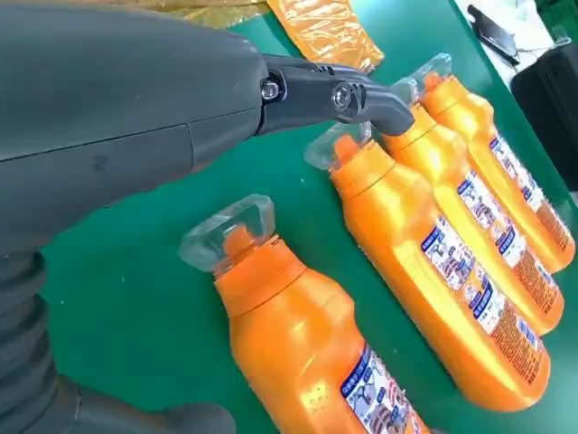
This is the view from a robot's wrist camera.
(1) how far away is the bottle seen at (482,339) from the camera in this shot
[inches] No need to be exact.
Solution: Approximately 12 inches.
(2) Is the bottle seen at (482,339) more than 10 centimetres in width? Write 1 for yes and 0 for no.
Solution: 0
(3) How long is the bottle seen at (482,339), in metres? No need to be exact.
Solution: That's around 0.28 metres.
